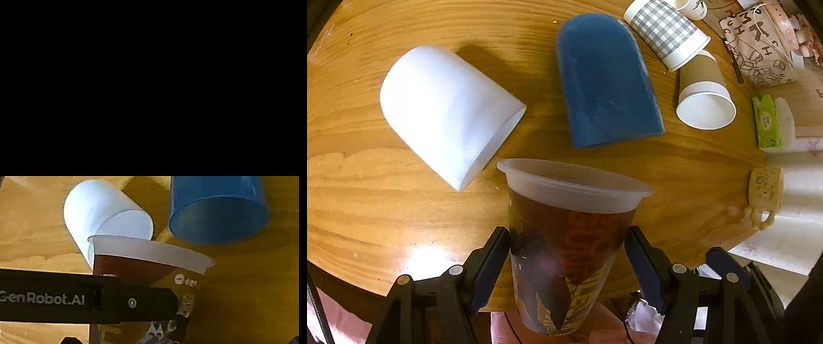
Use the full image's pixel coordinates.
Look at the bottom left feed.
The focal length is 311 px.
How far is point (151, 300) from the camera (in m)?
0.156
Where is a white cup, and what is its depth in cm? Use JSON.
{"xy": [102, 209], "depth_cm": 25.0}
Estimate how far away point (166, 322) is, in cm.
17.0
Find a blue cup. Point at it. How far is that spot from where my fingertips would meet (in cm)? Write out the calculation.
Where the fingertips would meet: pixel (189, 342), depth ≈ 12.9 cm
Blue cup: pixel (215, 179), depth ≈ 20.0 cm
Forward = object depth − fingertip depth = 20.0 − 12.9 = 7.1 cm
Right of the fingertips ≈ 1.8 cm
Down from the fingertips ≈ -8.8 cm
Straight-line distance = √(forward² + right² + down²) = √(7.1² + 1.8² + (-8.8)²) = 11.4 cm
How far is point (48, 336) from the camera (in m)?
0.310
